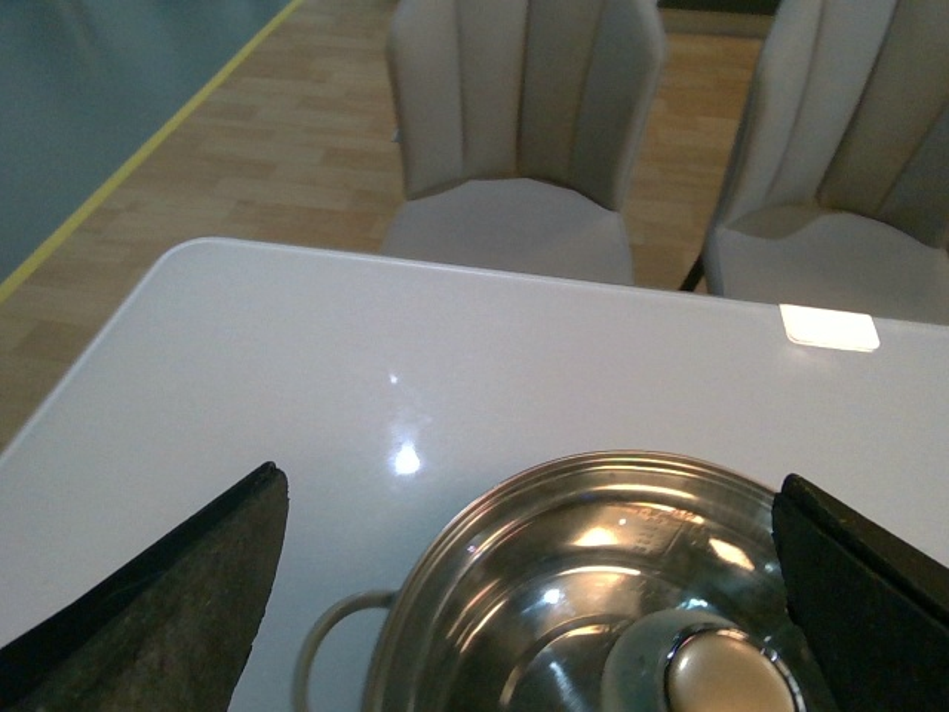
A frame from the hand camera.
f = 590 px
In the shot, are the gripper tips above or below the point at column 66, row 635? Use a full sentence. In the shot, the gripper tips are above the point at column 66, row 635.
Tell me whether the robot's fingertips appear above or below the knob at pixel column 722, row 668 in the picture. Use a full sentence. The robot's fingertips appear above the knob at pixel column 722, row 668 in the picture.
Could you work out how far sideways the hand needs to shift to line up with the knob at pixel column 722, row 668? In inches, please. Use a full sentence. The side-to-side move that centers the gripper on the knob at pixel column 722, row 668 is 2.9 inches right.
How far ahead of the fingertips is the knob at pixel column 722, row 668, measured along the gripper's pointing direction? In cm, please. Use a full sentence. Ignoring sideways offset, the knob at pixel column 722, row 668 is ahead of the fingertips along the gripper's axis by 3.9 centimetres.
